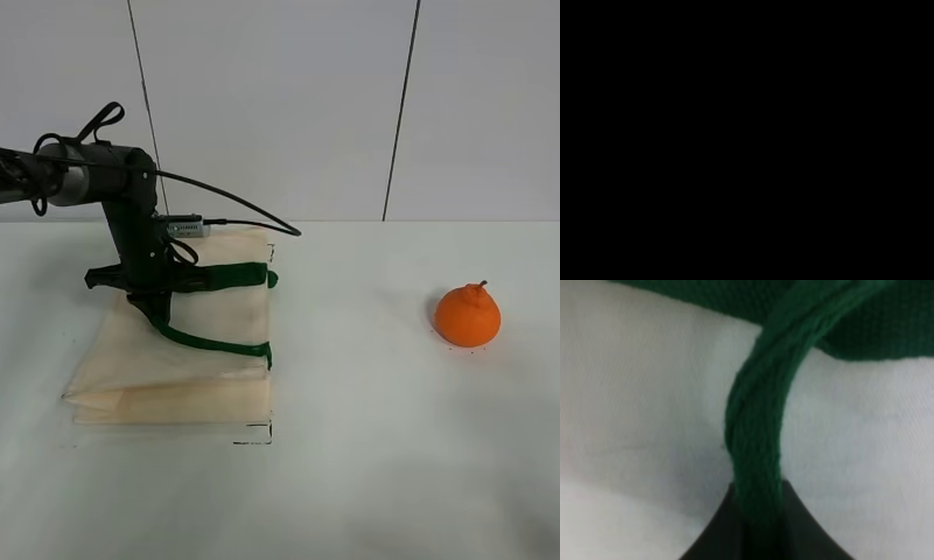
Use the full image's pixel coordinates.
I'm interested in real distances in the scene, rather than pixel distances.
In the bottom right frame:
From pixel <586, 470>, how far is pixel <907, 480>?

5.7 inches

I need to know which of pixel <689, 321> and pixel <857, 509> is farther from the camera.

Pixel <857, 509>

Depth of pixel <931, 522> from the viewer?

5.3 inches

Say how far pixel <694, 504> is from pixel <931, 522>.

4.4 inches

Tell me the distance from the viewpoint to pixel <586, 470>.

5.3 inches

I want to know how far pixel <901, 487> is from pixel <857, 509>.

0.8 inches

